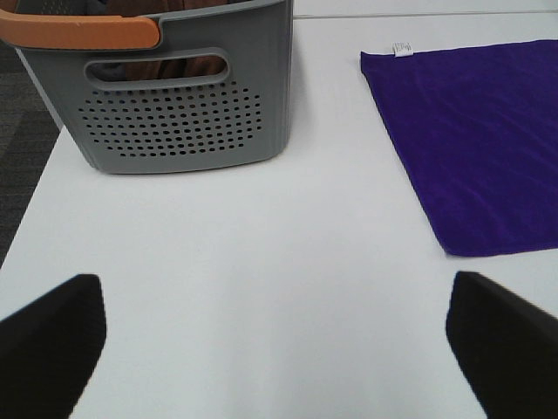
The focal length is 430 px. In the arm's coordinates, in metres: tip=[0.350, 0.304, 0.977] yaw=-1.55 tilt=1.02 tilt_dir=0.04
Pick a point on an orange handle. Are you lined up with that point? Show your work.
Orange handle: pixel (79, 30)
Spot straight below the gripper: below the picture
Gap right in the picture ≈ -0.147 m
Gap up in the picture ≈ 0.245 m
Picture right, in the arm's axes = (cos(yaw), sin(yaw)) = (cos(-1.55), sin(-1.55)) = (0.021, -1.000)
Picture up, in the arm's axes = (-sin(yaw), cos(yaw)) = (1.000, 0.021)
Move = gap right × picture right + gap up × picture up = -0.147 × (0.021, -1.000) + 0.245 × (1.000, 0.021) = (0.242, 0.152) m
Goal = tip + move = (0.350, 0.304) + (0.242, 0.152) = (0.592, 0.456) m
Length of the move = √(0.242² + 0.152²) = 0.286 m
Lined up (within 0.02 m)? 0.286 ≥ 0.02, so no
